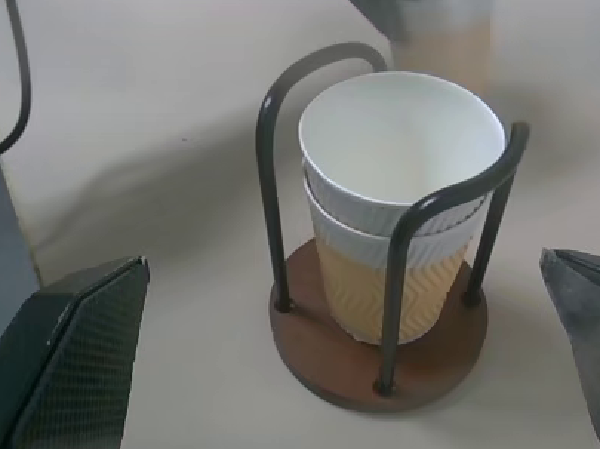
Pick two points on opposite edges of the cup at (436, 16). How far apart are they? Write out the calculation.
Real span ≈ 5.4 cm
Opposite edges: (400, 11), (491, 24)
Span in the image = √((491 - 400)² + (24 - 11)²) = 92 px
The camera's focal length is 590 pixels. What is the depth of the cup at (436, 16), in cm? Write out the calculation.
Distance from the camera = focal length × real span / span in the image = 590 × 5.4 / 92 = 34.6 cm
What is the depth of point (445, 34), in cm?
33.0
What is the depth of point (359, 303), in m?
0.241
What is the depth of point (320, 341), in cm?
27.3
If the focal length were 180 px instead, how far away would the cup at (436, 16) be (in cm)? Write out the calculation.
Distance from the camera = focal length × real span / span in the image = 180 × 5.4 / 92 = 10.6 cm
